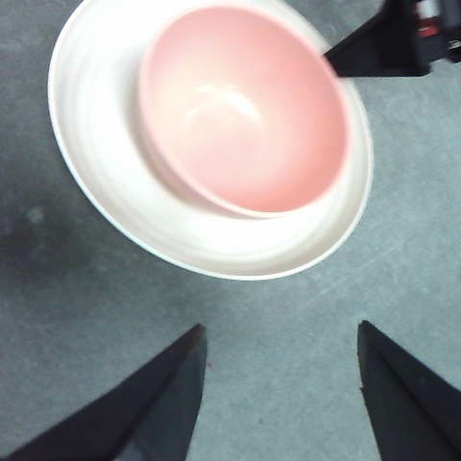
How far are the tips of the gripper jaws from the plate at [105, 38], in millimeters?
Around 252 millimeters, I'd say.

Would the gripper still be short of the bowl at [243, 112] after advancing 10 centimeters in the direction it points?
yes

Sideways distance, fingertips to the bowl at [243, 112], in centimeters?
From here, 3.1 centimeters left.

